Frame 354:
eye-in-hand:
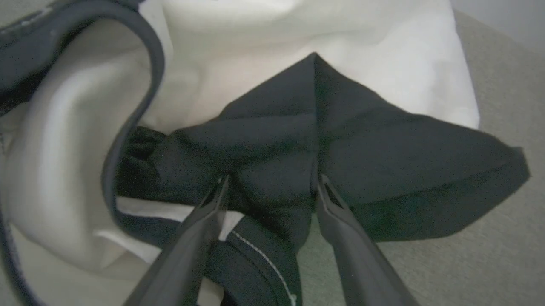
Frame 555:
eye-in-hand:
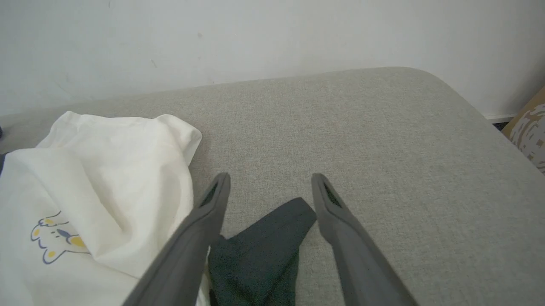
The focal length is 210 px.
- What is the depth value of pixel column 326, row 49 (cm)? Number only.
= 48.5
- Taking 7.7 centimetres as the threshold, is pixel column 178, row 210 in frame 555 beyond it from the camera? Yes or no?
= Yes.
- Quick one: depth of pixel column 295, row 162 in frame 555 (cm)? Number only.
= 23.2
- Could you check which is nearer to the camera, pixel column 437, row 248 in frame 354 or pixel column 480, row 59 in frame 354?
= pixel column 437, row 248 in frame 354
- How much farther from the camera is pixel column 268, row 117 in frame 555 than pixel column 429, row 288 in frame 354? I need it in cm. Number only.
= 15.9
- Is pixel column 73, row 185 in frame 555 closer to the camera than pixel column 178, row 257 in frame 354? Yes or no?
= No.
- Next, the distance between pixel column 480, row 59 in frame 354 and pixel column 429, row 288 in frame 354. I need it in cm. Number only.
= 21.9
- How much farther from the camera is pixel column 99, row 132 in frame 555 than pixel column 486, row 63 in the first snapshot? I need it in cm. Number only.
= 10.0
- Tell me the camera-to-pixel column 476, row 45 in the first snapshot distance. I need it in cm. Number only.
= 20.4
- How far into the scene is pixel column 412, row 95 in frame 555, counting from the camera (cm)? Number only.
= 32.1
